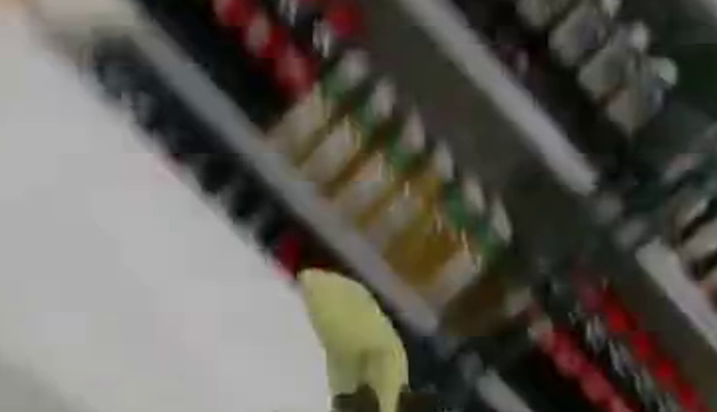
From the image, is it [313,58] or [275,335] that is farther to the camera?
[313,58]

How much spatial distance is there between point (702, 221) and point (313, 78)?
27.39 inches

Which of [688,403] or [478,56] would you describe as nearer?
[478,56]

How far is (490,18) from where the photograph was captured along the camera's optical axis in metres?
1.077

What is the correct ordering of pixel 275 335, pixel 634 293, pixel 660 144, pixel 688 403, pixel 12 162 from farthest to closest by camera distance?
pixel 634 293, pixel 688 403, pixel 660 144, pixel 275 335, pixel 12 162

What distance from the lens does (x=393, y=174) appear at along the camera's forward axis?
1.091 meters

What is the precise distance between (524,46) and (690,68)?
31.0cm

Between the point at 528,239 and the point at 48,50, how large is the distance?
2.645 ft

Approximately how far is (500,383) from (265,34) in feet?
2.306

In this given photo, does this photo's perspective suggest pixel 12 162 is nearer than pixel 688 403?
Yes

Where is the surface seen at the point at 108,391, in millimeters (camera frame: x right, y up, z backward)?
(-124, -92, -318)

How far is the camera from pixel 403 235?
43.73 inches

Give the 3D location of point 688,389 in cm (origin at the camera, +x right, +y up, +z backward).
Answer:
(60.7, -33.8, -120.0)

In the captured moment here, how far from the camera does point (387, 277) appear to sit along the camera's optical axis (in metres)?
1.097

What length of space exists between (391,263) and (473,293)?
0.147 metres

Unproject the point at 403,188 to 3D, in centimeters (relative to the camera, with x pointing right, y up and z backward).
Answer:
(7.3, 2.8, -109.7)

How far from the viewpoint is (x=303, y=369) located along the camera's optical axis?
0.496m

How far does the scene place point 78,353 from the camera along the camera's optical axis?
0.321 metres

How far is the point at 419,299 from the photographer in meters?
1.124

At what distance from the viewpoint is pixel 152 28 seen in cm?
102.0

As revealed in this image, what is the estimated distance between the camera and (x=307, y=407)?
46.1 centimetres

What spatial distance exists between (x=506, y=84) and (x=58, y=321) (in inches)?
32.93

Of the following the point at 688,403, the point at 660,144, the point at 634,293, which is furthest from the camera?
the point at 634,293
